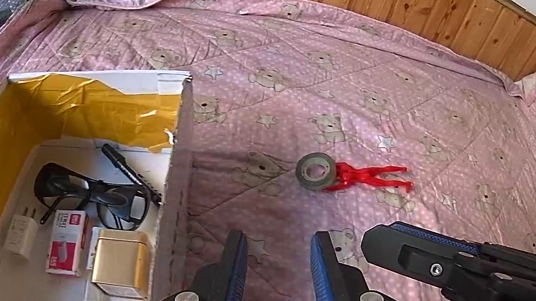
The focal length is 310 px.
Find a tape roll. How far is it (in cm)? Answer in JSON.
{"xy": [315, 171], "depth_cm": 38.9}
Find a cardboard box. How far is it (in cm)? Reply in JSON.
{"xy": [18, 141], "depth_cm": 27.9}
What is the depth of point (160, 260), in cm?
17.7
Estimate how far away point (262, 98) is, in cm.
46.2
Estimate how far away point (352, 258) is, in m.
0.324
